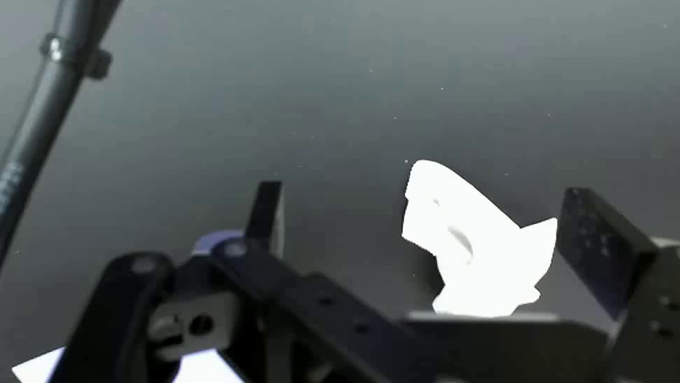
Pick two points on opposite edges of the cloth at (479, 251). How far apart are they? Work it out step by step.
Physical size ≈ 15.7 cm
Edges: (402, 225), (545, 274)
Apparent size = sqrt((545 - 402)^2 + (274 - 225)^2) = 151 px
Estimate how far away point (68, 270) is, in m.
0.471
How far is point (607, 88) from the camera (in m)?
0.497
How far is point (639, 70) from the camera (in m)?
0.497
